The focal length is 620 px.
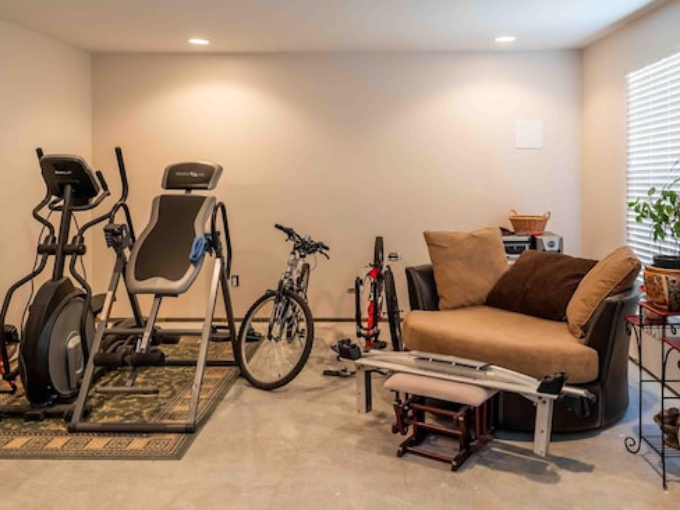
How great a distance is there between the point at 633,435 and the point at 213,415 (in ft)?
7.36

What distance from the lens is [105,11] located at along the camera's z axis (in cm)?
409

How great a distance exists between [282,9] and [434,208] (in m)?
2.34

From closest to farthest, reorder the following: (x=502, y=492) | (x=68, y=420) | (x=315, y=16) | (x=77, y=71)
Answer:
(x=502, y=492) → (x=68, y=420) → (x=315, y=16) → (x=77, y=71)

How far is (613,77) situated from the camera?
474 centimetres

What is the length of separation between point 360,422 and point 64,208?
2.13 meters

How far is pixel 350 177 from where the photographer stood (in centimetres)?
564

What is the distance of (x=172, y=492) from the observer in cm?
261

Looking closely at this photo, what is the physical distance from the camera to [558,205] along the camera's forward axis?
5.54 meters

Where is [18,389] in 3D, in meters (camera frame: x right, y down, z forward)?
(-2.03, 0.85, 3.94)

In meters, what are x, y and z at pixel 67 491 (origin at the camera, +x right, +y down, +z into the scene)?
(-1.16, 1.00, 2.63)

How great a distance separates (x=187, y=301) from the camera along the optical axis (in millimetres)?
5833

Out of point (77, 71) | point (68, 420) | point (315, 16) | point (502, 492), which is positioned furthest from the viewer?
point (77, 71)

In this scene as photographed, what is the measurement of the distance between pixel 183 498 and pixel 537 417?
1.58 meters

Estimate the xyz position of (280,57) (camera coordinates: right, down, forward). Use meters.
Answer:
(-0.53, -1.76, 5.55)

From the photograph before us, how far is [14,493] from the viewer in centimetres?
261

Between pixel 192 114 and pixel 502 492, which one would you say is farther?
pixel 192 114

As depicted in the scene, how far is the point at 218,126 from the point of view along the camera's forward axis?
5.62m

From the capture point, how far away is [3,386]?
399 centimetres

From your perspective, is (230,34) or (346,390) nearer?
(346,390)

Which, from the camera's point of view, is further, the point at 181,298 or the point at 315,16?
the point at 181,298

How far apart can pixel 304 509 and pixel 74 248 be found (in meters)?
2.14

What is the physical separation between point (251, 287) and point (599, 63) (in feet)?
11.7
